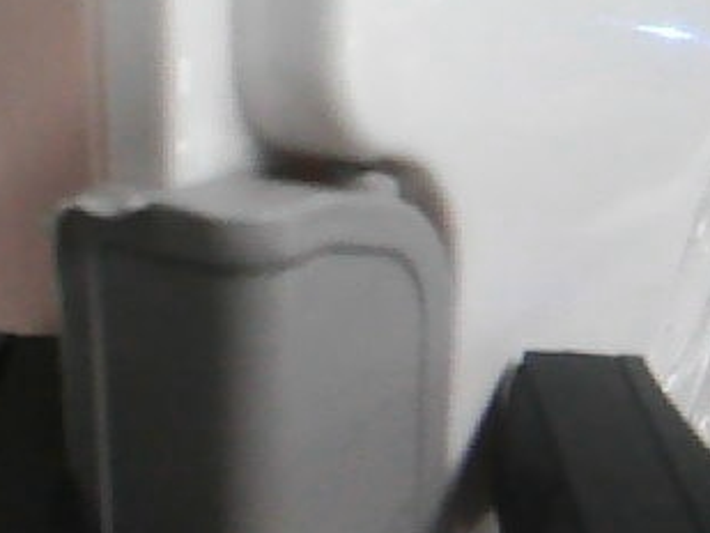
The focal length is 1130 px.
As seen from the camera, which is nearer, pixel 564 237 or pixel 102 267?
pixel 102 267

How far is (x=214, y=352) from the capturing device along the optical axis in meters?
0.085

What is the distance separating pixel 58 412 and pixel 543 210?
58 mm

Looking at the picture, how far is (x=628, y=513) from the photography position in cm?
8.8

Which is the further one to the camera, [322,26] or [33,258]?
[33,258]

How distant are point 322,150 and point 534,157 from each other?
3.2 centimetres

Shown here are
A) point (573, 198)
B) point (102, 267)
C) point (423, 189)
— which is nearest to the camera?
point (102, 267)

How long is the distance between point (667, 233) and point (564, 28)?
52 mm

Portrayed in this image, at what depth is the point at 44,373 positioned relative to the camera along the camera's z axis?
0.103m

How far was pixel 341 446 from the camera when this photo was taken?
0.316ft

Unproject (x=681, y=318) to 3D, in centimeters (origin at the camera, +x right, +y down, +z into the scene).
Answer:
(5.2, 0.8, 18.8)

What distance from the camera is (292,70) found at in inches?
3.68

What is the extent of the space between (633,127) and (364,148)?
5.5cm

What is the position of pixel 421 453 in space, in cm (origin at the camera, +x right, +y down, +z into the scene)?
(0.6, 1.7, 10.6)

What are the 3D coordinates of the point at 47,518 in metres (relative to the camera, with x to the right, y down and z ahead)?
(-0.024, 0.019, 0.089)

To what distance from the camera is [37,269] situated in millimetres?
115

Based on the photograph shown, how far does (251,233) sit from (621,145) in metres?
0.072

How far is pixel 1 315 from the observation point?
12.1cm

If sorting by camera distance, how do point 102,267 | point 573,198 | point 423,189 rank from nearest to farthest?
point 102,267, point 423,189, point 573,198

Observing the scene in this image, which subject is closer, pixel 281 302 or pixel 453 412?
pixel 281 302

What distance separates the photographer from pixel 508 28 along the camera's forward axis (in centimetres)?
11.2

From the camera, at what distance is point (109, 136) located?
0.097 m
